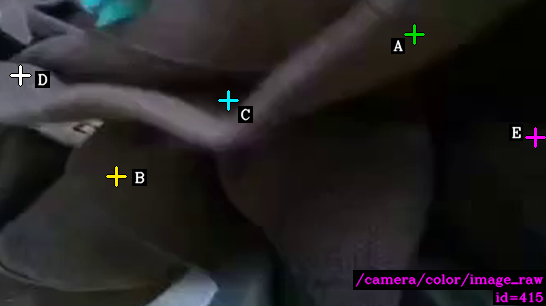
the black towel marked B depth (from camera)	10.1cm.
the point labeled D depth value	10.4cm.
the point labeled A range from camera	7.5cm.
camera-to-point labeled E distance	7.8cm.
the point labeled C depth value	9.1cm.
